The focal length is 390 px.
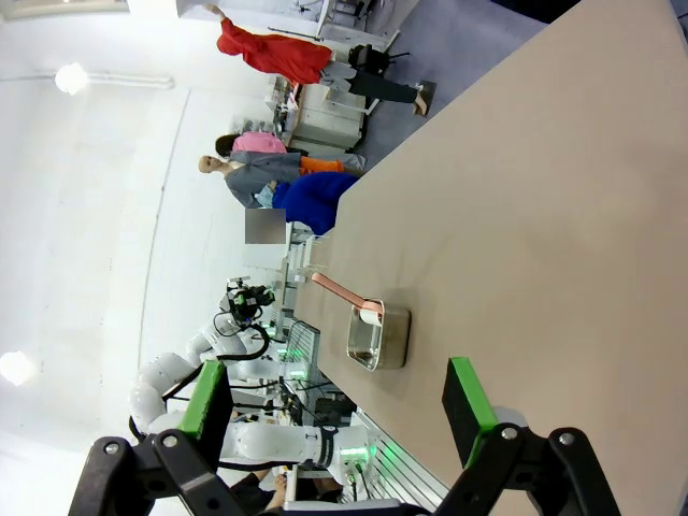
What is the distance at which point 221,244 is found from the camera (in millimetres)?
4303

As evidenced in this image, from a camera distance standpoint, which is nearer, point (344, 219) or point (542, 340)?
point (542, 340)

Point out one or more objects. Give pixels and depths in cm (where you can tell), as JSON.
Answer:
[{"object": "pan", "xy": [378, 337]}, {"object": "table", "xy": [516, 215], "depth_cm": 44.2}]

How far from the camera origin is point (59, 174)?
143.32 inches

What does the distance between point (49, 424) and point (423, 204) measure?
17.223ft

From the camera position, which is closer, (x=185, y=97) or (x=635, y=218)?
(x=635, y=218)

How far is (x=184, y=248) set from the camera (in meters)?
4.17

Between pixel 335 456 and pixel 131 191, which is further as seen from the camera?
pixel 131 191

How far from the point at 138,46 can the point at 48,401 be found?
173.60 inches

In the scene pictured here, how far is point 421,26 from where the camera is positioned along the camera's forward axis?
2907 mm

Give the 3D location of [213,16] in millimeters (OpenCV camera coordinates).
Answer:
(-1473, -2781, 3580)

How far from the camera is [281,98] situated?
14.095 ft

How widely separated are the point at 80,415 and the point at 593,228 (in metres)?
5.25

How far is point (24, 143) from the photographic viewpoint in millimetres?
3440

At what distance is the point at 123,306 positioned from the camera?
3.96m

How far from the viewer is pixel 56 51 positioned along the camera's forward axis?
10.748 ft

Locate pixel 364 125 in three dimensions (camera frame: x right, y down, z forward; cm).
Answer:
(24.2, -169.7, 453.5)

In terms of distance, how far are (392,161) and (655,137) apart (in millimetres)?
673
